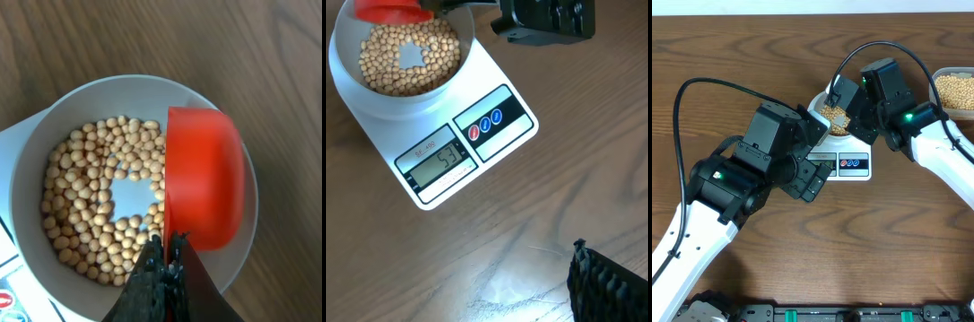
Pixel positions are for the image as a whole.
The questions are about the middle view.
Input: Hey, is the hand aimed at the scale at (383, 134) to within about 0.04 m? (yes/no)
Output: No.
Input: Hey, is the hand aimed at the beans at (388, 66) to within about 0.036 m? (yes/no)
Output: No.
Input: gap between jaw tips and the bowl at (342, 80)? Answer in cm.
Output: 20.7 cm.
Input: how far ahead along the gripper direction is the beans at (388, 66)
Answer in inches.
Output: 8.7 in.
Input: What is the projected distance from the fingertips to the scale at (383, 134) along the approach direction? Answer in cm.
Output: 20.3 cm.
